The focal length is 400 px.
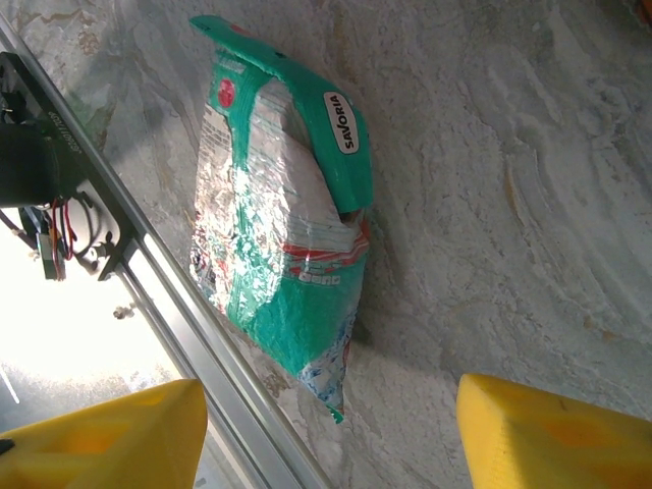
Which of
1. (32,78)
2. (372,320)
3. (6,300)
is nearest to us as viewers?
(372,320)

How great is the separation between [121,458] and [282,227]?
97 mm

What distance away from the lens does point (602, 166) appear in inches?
5.44

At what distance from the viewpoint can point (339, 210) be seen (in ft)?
0.470

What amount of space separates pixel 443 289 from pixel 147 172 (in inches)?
8.18

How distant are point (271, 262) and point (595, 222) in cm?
12.2

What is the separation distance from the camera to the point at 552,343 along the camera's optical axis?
15.7 cm

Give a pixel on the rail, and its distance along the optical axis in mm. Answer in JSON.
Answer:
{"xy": [194, 336], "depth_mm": 275}

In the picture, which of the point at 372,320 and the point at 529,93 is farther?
the point at 372,320

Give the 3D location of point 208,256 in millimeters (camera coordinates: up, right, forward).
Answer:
(-6, -69, 229)

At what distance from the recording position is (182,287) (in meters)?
0.271

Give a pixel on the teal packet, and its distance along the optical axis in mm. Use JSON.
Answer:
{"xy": [285, 245], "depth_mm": 148}

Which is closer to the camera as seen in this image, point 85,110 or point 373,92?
point 373,92

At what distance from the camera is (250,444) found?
0.264 m

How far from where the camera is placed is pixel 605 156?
137 mm

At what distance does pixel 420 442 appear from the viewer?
0.645ft

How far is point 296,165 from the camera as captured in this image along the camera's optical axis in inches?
5.36

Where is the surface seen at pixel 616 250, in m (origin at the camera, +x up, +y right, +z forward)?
(-0.002, 0.103, 0.141)

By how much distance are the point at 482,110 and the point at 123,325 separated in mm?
302
